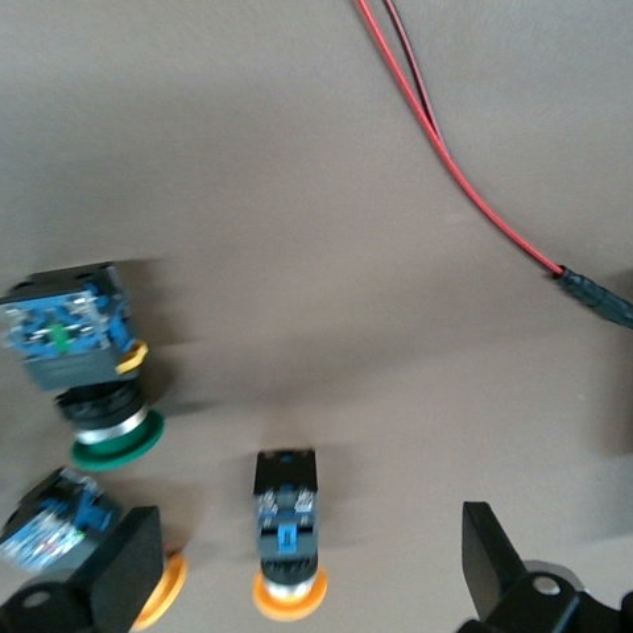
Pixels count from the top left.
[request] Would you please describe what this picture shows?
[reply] A black gripper is seen over a plain grey-beige surface with three push-button switches, one green-capped and two yellow-orange-capped, and a red and black cable with a black-wrapped end at the upper right.
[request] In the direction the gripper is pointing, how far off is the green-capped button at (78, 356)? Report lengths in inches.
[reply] 1.2
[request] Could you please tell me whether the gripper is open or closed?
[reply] It is open.
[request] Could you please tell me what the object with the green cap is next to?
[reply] It is next to another blue and black push-button with a yellow-orange cap, which is partly hidden by the left gripper finger.
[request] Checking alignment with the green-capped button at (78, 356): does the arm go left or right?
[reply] left
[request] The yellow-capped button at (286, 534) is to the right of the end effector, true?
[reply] No
